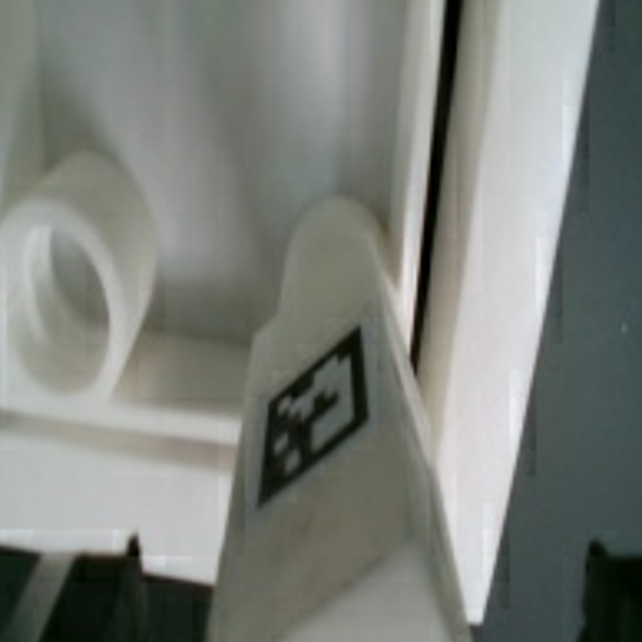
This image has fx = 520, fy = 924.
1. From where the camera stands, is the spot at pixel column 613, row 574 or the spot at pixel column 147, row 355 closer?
Should be the spot at pixel column 613, row 574.
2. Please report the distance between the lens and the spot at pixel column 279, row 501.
Somewhere near 8.1 cm.
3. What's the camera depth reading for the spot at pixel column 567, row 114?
Depth: 11.2 cm.
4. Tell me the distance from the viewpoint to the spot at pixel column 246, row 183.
The camera is 14.6 cm from the spot at pixel column 246, row 183.
